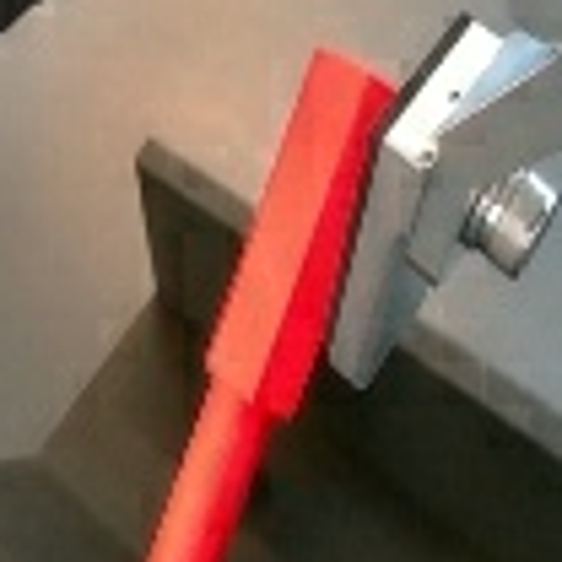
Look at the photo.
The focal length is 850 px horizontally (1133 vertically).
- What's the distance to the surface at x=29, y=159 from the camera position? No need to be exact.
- about 11 in
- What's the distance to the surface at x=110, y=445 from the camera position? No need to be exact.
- about 9 in
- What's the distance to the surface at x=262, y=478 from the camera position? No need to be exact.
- about 8 in
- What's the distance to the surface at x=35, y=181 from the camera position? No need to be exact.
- about 11 in
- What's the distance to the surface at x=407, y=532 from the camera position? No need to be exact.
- about 8 in
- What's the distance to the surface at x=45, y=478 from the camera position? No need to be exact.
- about 8 in
